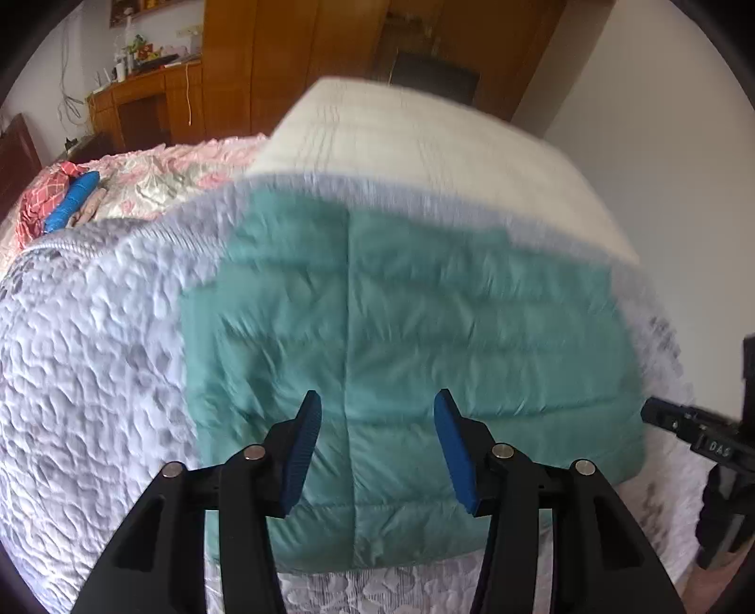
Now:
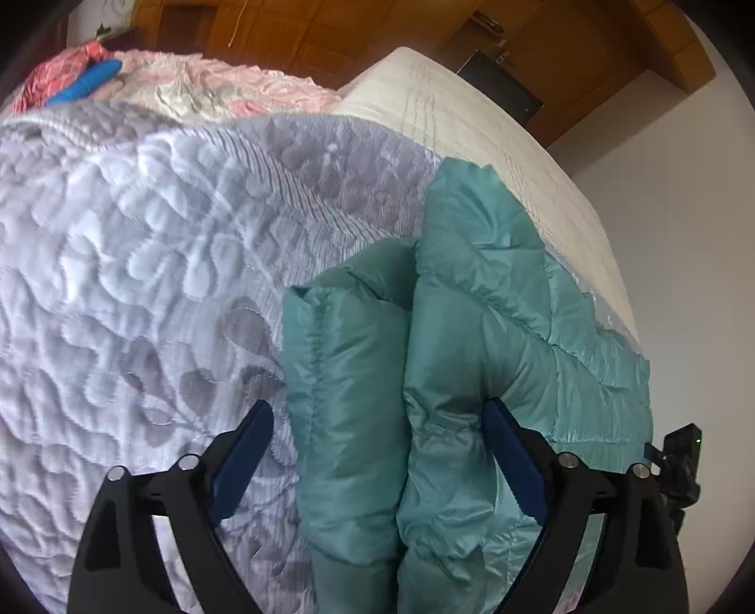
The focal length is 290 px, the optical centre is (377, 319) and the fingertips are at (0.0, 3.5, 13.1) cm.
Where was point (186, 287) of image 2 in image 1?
[155, 313]
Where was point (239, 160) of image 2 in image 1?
[166, 241]
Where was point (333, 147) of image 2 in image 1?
[223, 208]
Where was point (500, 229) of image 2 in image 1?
[268, 223]
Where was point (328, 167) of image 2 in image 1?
[222, 222]
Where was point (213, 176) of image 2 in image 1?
[154, 254]
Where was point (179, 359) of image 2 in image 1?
[154, 349]
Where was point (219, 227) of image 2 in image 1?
[165, 277]
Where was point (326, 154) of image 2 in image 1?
[218, 215]
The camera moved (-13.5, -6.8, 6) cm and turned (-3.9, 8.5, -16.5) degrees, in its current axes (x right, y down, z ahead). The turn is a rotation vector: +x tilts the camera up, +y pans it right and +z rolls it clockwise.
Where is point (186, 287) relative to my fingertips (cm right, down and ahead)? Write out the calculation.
In image 1: (155, 313)
Lens distortion: too large to triangulate
Depth ≈ 12.2 cm
Right of the camera ≈ -9.6 cm
Down from the camera ≈ -1.6 cm
Offset = (right, down, depth) - fingertips = (-9.6, -1.6, 12.2) - (0.0, 3.5, 13.1) = (-9.6, -5.1, -0.9) cm
Is that point where the fingertips would close? no
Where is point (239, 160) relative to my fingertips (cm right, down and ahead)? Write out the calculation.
In image 1: (166, 241)
Lens distortion: too large to triangulate
Depth ≈ 12.9 cm
Right of the camera ≈ -7.6 cm
Down from the camera ≈ -8.7 cm
Offset = (right, down, depth) - fingertips = (-7.6, -8.7, 12.9) - (0.0, 3.5, 13.1) = (-7.6, -12.2, -0.2) cm
Is that point where the fingertips would close? no
